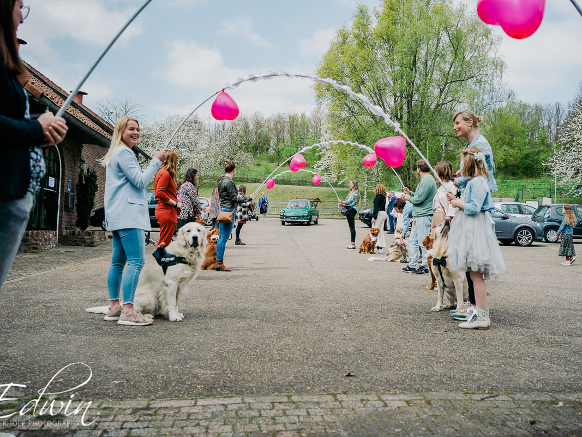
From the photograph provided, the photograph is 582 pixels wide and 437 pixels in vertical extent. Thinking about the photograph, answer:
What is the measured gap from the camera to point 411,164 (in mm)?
29783

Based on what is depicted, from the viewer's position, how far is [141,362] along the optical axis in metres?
3.45

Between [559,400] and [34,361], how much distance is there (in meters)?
3.80

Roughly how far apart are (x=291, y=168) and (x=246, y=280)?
10.5 meters

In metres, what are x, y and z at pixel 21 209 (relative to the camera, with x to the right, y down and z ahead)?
(-1.33, -0.04, 2.18)

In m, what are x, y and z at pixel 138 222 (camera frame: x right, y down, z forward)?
(-1.52, 0.04, 4.39)

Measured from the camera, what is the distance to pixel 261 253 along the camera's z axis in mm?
12378

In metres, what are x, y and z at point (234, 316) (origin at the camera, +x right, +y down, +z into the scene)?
(-0.65, 1.13, 5.08)

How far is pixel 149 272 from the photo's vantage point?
498cm

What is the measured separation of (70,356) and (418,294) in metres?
4.89

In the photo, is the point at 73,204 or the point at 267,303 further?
the point at 73,204

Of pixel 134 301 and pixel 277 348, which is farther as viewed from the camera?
pixel 134 301

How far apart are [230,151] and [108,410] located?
208 ft

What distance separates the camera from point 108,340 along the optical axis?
403 centimetres

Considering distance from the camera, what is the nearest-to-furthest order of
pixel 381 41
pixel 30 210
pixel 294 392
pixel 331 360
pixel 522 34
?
pixel 30 210 < pixel 294 392 < pixel 331 360 < pixel 522 34 < pixel 381 41

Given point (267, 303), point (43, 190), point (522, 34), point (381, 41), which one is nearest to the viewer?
point (522, 34)

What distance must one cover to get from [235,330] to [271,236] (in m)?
15.0

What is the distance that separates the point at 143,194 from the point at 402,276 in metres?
5.71

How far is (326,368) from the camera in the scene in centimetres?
338

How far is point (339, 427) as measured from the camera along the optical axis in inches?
95.7

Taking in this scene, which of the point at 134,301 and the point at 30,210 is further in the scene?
the point at 134,301

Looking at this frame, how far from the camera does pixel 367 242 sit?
12.9m

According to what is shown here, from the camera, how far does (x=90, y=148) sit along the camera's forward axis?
2007cm
